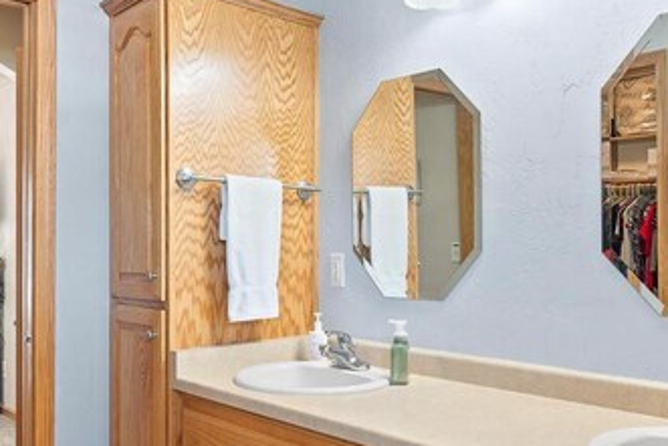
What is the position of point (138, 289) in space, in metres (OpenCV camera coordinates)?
(-0.62, 0.22, 2.34)

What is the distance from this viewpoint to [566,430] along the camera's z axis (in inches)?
55.9

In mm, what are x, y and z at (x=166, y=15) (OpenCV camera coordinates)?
(-498, -629, 2225)

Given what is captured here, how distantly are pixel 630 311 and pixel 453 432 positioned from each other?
0.54 m

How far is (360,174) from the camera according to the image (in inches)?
93.9

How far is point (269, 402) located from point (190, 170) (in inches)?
32.3

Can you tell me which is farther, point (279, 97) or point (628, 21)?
point (279, 97)

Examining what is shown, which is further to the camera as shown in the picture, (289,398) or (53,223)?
(53,223)

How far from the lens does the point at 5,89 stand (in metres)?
5.53

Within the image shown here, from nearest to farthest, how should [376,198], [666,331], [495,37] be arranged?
[666,331] → [495,37] → [376,198]

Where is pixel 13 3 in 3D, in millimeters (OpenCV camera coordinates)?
(-1035, -716, 2458)

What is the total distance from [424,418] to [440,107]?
972 mm

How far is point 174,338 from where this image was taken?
220cm

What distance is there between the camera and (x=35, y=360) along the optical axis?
95.1 inches

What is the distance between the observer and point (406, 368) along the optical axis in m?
1.98

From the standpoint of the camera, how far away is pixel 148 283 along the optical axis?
2.27 m

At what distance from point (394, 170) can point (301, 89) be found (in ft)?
1.66

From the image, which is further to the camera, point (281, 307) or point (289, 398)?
point (281, 307)

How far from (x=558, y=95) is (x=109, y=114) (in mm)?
1561

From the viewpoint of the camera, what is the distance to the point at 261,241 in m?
2.30

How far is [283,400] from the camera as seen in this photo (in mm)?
1767

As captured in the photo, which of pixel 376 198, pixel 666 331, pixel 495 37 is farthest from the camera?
pixel 376 198

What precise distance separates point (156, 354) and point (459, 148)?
44.2 inches
